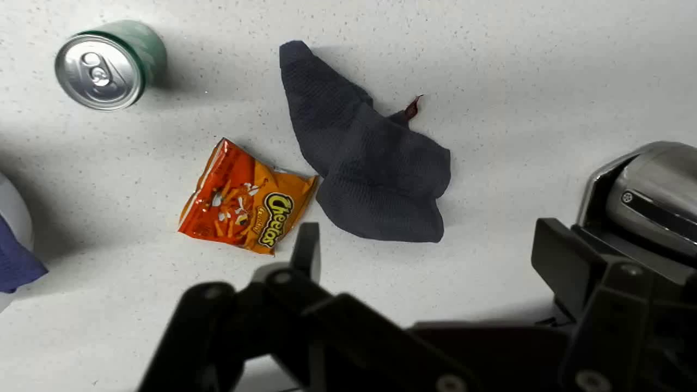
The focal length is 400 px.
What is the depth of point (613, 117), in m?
0.514
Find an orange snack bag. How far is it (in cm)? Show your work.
Position in the image: (248, 202)
Edges: (230, 244), (263, 164)
Apparent size = sqrt((263 - 230)^2 + (244 - 164)^2) = 87 px
True size: about 9.2 cm
Distance from the camera = focal length * true size / apparent size = 400 * 9.2 / 87 = 42.3 cm
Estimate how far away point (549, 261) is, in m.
0.148
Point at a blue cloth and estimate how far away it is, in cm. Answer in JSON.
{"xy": [23, 268], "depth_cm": 37.4}
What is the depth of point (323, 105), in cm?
40.6
